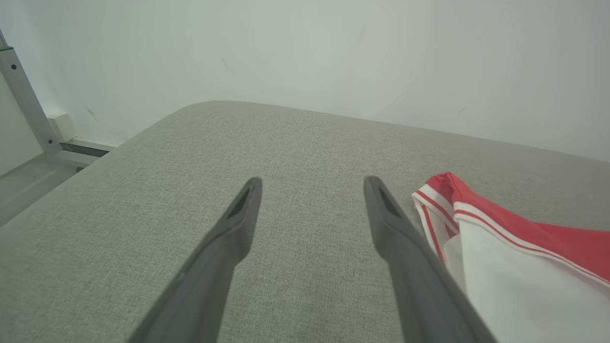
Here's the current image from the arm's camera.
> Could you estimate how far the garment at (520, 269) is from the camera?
about 16.9cm
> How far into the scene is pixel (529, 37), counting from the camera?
about 48.6cm
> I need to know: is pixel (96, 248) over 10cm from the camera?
yep
